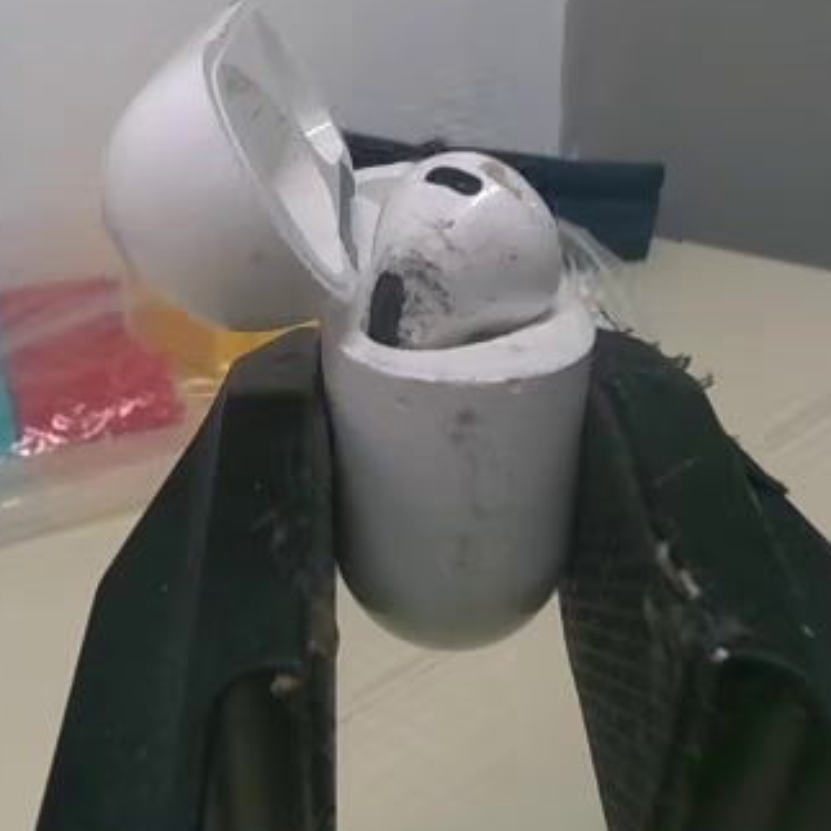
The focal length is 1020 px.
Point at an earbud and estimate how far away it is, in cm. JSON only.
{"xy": [464, 255], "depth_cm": 7.3}
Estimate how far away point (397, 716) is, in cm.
27.0
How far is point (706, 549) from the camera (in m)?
0.063
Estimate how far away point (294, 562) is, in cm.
6.3
